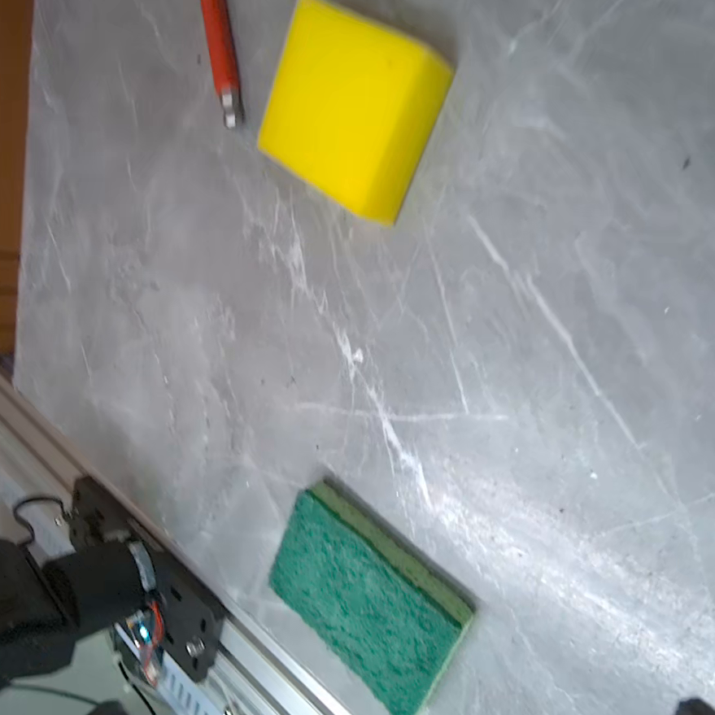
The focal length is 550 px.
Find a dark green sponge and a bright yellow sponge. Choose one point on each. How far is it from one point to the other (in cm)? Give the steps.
Dark green sponge: pixel (387, 612), depth ≈ 28.9 cm
Bright yellow sponge: pixel (360, 88), depth ≈ 25.1 cm
Gap across the image ≈ 23.8 cm
Depth gap = 28.9 - 25.1 = 3.8 cm
Total distance = sqrt(gap across the image^2 + depth gap^2) = sqrt(23.8^2 + 3.8^2) = 24.1 cm
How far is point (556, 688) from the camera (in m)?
0.263
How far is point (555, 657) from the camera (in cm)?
26.1
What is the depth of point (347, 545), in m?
0.299
